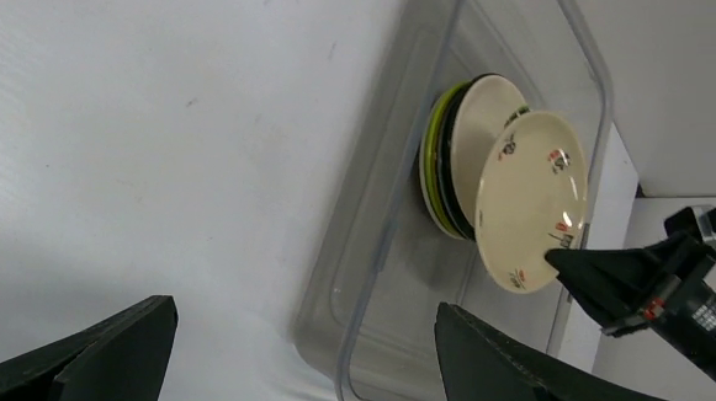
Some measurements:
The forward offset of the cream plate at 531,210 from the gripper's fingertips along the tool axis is 24 centimeters.
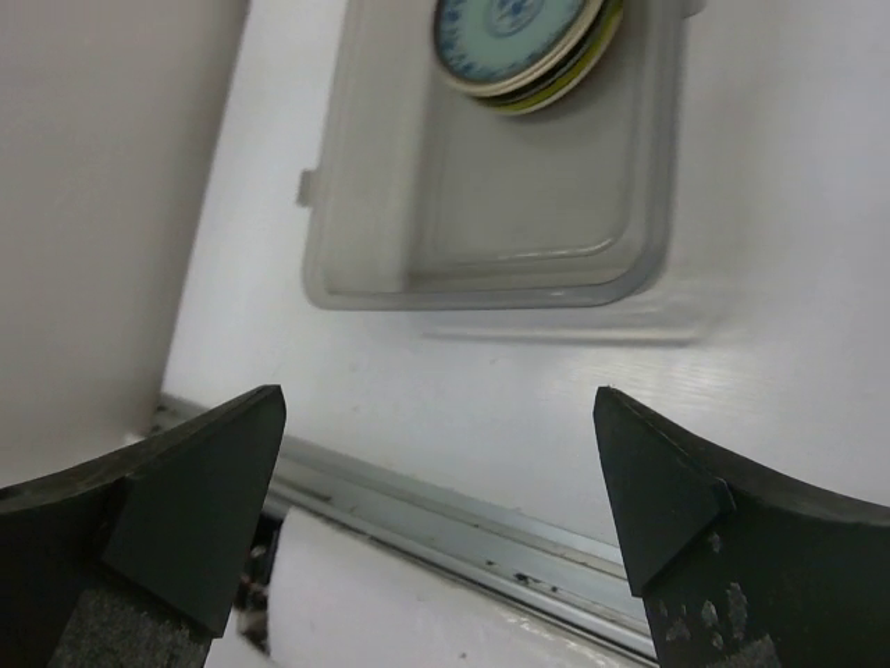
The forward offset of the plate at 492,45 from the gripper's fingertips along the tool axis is 38 centimeters.
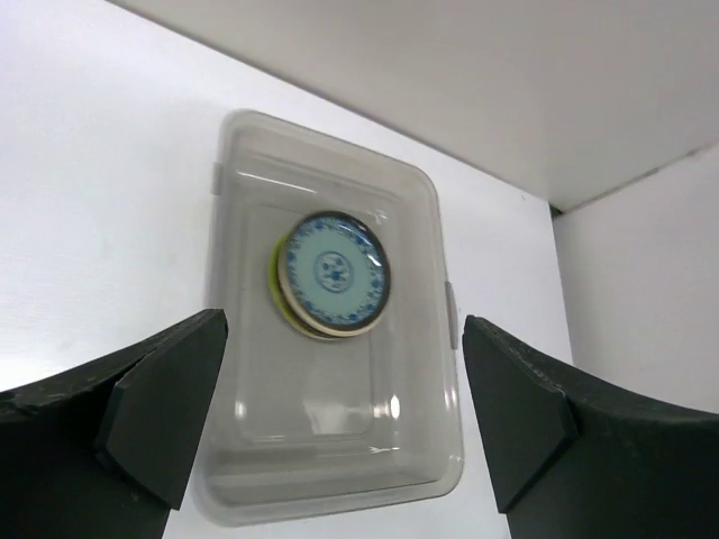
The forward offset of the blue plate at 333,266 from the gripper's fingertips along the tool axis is 27 centimeters.
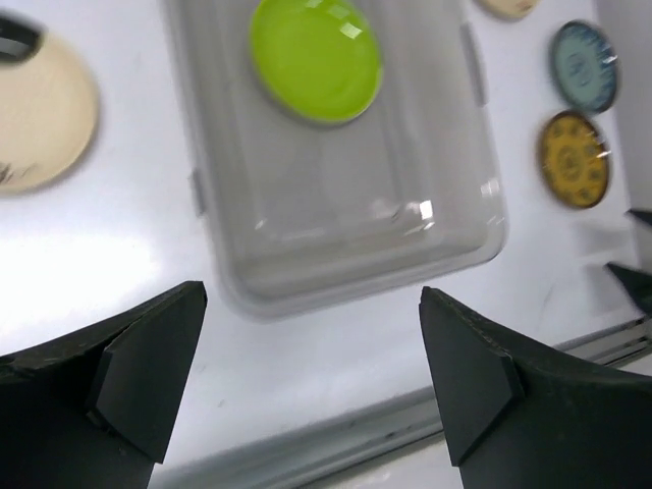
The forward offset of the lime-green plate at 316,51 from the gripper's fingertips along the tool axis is 36 centimeters.
